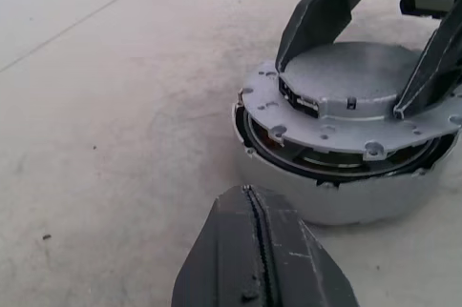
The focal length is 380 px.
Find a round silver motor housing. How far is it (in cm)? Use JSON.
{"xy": [322, 140], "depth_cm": 12.8}
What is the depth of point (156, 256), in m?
0.14
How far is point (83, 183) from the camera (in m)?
0.17
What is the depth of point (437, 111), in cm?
13.3
